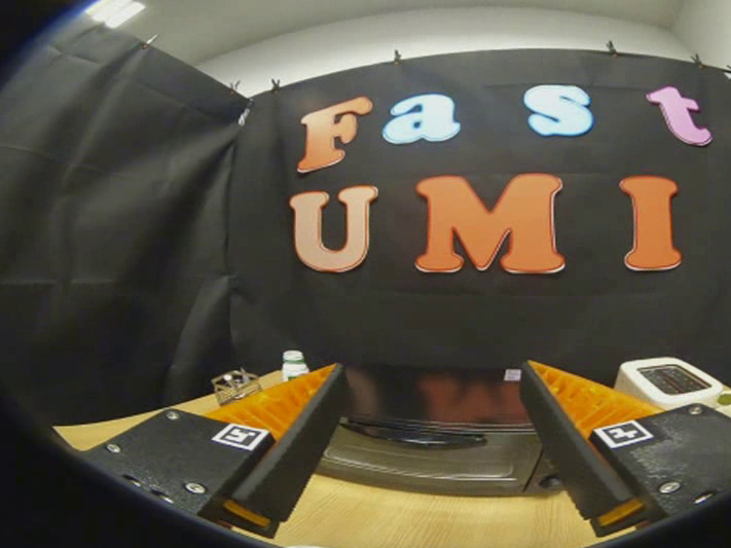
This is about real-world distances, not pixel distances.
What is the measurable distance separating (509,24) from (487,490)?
2.025 meters

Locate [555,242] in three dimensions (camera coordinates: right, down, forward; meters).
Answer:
(0.428, -0.080, 0.672)

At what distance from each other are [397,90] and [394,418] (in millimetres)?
948

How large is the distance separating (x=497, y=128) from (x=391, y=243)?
439 mm

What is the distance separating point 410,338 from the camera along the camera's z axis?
84.1cm

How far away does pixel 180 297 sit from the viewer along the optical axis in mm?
1015

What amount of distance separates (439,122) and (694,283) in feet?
2.695

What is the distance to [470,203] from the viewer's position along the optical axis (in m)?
0.760

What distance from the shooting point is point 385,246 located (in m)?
0.866

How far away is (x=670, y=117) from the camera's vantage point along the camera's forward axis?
501mm

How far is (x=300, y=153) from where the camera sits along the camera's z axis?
0.999 m

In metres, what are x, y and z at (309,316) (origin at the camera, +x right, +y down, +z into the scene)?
(-0.167, 0.142, 0.983)

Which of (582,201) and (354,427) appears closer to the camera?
(354,427)

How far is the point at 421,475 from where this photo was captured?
0.330 m

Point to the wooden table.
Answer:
(428, 518)

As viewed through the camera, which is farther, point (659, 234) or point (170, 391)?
point (170, 391)

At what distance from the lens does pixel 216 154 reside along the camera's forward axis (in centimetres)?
106.4

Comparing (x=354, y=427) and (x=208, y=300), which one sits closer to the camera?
(x=354, y=427)
